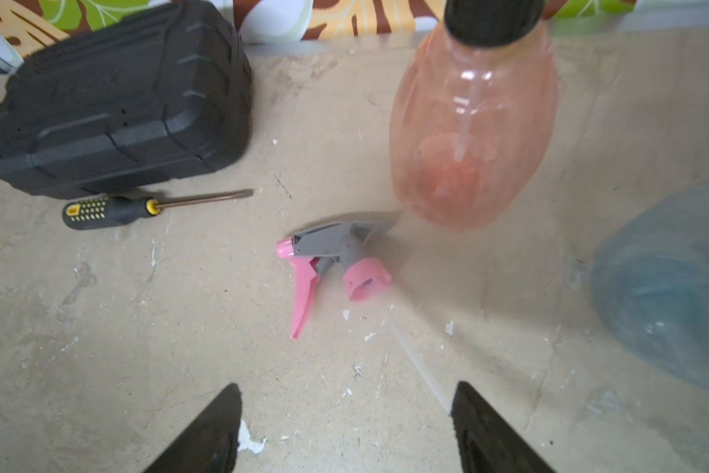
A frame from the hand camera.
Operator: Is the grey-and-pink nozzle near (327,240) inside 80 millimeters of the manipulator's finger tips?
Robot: no
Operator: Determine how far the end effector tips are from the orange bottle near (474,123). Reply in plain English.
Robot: The gap between the jaw tips and the orange bottle near (474,123) is about 114 millimeters.
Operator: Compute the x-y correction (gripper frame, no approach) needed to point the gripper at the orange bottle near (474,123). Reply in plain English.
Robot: To line the gripper up with the orange bottle near (474,123) in its own frame, it should move 54 millimeters to the right and 77 millimeters up.
